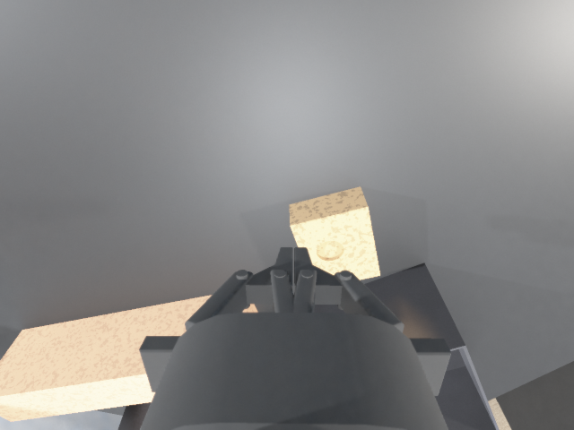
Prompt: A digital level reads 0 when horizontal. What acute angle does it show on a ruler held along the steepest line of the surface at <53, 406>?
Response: Approximately 0 degrees.

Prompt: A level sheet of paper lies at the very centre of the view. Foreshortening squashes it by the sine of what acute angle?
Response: Approximately 53 degrees.

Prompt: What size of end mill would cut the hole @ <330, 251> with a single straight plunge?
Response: Approximately 19 millimeters.

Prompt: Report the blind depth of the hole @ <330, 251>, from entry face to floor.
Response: Approximately 3 millimeters.

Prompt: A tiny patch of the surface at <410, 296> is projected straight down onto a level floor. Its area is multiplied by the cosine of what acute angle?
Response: Approximately 90 degrees.

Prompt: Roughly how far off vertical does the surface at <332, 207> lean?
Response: Approximately 0 degrees.

